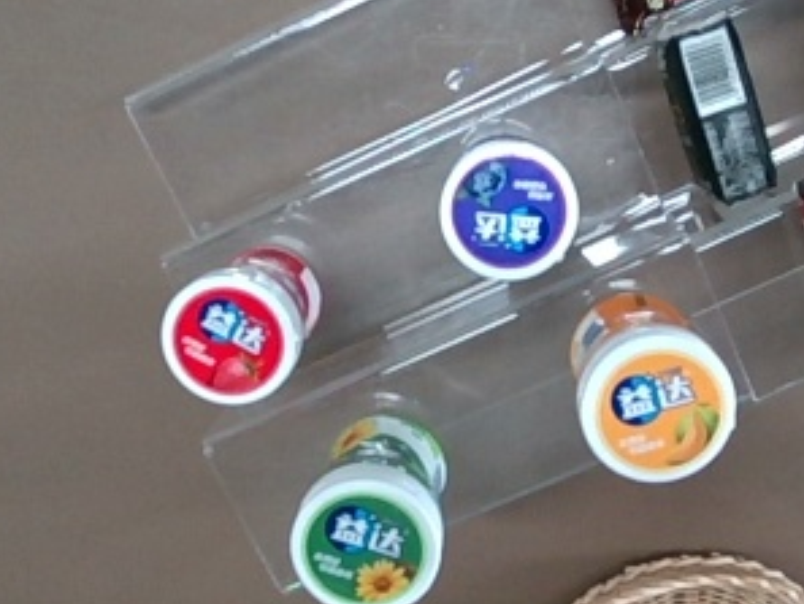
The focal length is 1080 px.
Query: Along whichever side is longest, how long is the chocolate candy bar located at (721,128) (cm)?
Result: 7.0 centimetres
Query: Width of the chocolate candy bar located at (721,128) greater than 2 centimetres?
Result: yes
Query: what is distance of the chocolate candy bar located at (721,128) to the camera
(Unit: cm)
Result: 44.4 centimetres
